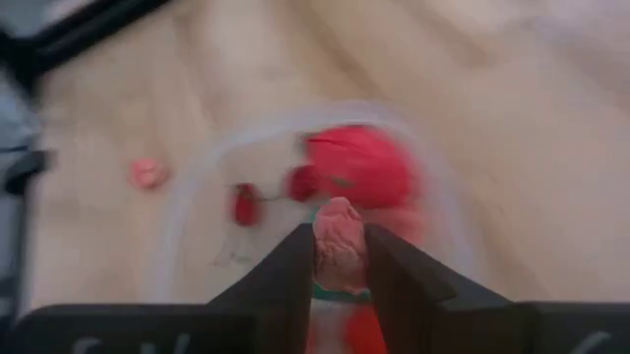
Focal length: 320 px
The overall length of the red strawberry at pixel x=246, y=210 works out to 0.03 m.
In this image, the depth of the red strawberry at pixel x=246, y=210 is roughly 0.22 m.
